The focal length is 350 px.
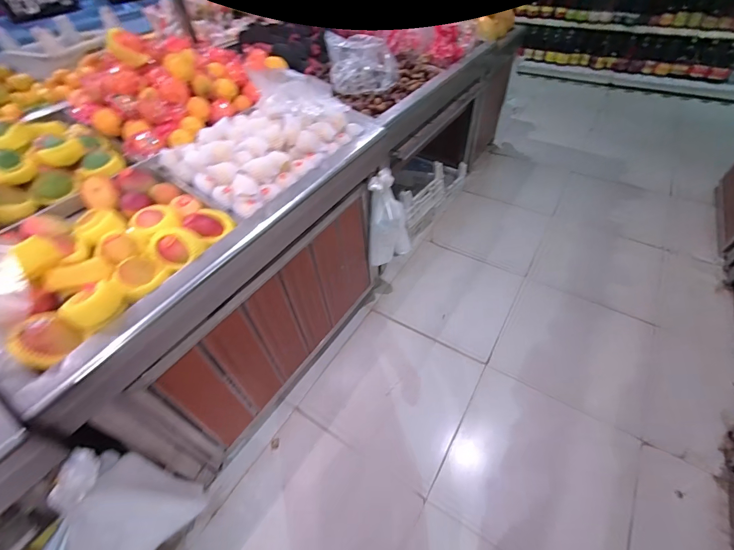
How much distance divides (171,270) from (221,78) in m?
0.82

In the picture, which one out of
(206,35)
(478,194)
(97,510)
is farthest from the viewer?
(478,194)

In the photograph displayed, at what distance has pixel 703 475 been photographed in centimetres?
119.5

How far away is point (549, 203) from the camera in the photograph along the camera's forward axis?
2.21 metres

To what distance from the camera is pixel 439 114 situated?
164.4 cm

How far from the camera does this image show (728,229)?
1791mm

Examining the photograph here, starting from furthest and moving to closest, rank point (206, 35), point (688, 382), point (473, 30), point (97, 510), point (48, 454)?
point (473, 30) > point (206, 35) > point (688, 382) > point (97, 510) > point (48, 454)

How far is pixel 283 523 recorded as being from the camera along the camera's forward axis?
1158 mm

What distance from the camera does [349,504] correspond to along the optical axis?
118.9cm

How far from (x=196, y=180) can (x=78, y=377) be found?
1.933 ft

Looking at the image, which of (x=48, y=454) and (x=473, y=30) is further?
(x=473, y=30)

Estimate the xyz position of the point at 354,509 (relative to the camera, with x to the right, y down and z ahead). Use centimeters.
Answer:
(-4.3, 79.4, 117.9)

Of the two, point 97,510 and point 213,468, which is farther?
point 213,468

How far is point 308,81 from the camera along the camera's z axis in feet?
3.64

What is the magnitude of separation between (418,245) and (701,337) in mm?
1311

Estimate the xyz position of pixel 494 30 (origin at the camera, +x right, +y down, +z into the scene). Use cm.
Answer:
(71.8, -138.4, 196.7)

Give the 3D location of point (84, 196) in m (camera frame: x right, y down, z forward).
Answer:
(-0.756, -0.212, 0.933)

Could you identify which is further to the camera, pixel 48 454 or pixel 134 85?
pixel 134 85

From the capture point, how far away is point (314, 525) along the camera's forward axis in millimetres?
1151

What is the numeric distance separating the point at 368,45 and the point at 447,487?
168.8 cm

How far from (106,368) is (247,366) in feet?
1.59

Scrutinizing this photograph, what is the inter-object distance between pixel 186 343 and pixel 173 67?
36.81 inches

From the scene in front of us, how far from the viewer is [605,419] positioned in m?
1.30
